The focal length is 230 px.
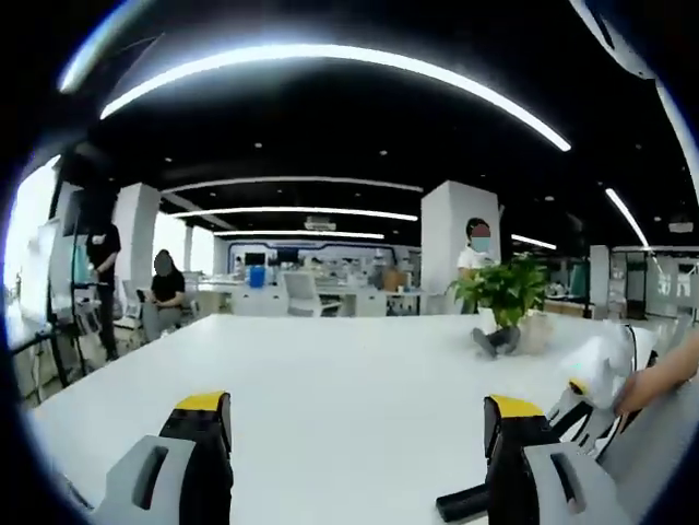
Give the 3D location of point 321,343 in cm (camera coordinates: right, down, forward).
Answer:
(-13.3, 20.6, 73.2)

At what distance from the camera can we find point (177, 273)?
177.9cm

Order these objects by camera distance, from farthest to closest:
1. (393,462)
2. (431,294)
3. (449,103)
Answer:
(431,294)
(449,103)
(393,462)

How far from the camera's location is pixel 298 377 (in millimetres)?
472

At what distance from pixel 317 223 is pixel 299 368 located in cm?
469.5

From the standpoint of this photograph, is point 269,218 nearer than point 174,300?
No

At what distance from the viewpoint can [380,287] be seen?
3.333 meters

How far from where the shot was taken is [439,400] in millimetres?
378

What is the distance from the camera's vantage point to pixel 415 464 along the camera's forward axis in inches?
8.56

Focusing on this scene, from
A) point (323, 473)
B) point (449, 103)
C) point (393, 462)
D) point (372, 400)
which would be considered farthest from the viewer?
point (449, 103)

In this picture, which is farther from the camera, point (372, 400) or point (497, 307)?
point (497, 307)

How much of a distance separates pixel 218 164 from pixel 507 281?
11.326 ft

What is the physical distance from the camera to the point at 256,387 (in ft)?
1.313

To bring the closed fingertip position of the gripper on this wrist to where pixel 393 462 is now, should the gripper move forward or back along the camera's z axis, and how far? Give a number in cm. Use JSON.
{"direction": "forward", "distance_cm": 10.0}

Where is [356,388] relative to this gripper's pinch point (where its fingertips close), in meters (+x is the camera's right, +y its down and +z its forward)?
(-0.009, 0.170, 0.312)

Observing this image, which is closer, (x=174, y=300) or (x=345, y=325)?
(x=345, y=325)

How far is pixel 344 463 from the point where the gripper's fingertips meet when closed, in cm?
20.3

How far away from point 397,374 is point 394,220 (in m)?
4.919

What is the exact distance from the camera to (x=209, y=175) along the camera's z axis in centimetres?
268.1

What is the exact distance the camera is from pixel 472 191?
294.3 cm

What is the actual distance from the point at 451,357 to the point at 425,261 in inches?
122.25

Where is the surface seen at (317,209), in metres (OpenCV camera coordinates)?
(-0.951, -1.508, 4.653)

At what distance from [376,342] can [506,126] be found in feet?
7.908

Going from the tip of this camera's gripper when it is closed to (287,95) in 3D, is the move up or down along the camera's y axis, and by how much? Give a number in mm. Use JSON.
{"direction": "up", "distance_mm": 1702}

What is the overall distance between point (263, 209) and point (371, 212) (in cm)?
230.9

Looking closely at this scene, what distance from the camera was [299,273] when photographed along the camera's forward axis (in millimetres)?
2118

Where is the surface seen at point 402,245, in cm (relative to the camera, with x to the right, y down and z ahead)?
(91.5, -80.5, 516.8)
